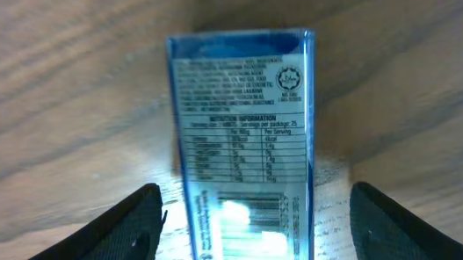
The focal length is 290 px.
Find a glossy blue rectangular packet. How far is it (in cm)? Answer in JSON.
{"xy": [241, 137], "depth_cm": 7.6}
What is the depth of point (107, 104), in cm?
10.3
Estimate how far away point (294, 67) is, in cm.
7.0
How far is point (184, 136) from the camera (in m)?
0.078
